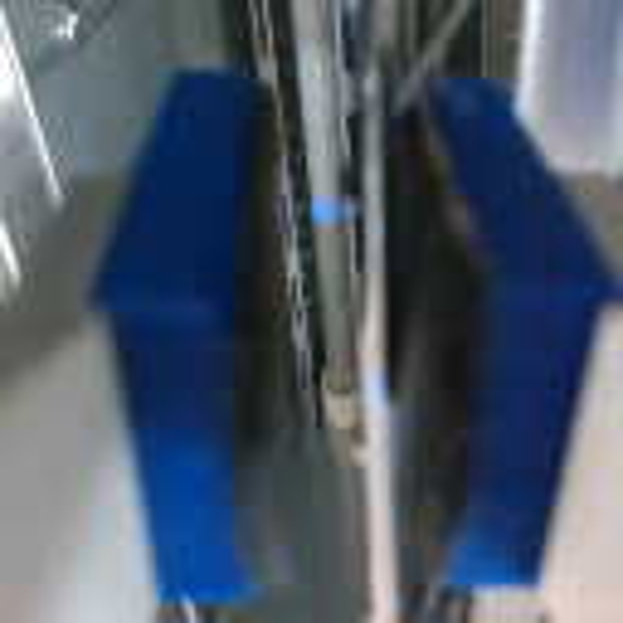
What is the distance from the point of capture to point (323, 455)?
0.204 m

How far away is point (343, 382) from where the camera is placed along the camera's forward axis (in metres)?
0.201
